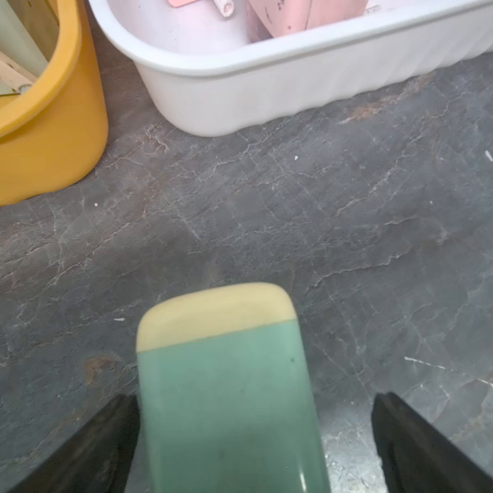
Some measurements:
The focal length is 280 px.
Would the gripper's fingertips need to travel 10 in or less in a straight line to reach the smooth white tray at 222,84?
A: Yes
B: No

A

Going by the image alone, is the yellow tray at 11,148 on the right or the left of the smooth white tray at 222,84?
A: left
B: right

A

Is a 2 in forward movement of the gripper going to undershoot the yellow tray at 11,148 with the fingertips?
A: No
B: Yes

B

